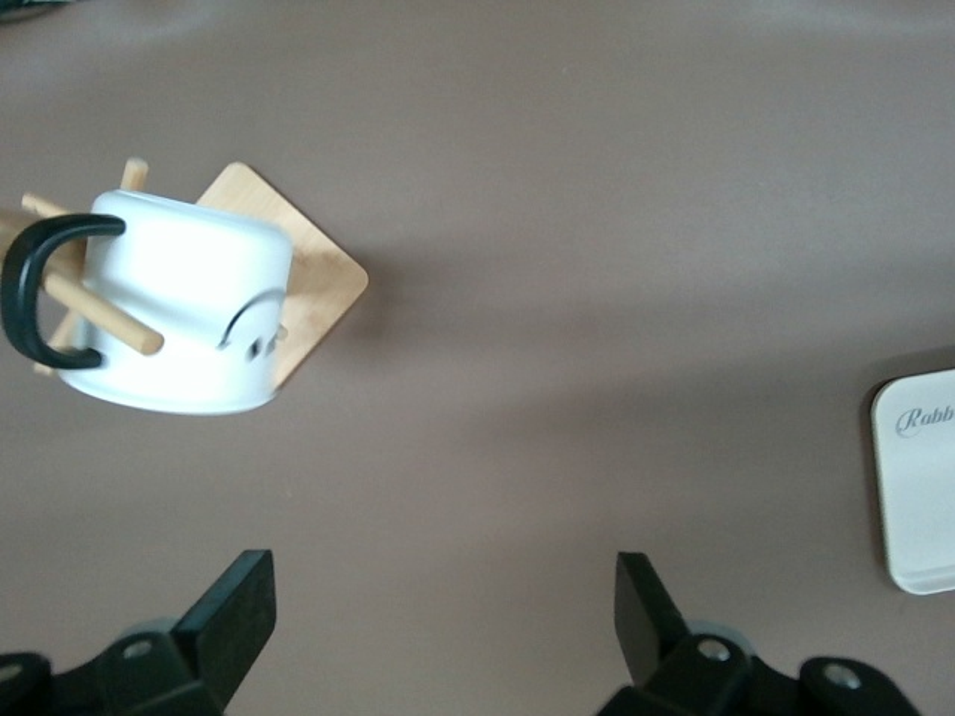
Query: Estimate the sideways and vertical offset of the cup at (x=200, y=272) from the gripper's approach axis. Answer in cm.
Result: 11 centimeters to the left, 9 centimeters up
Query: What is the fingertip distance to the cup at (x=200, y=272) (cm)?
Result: approx. 17 centimeters
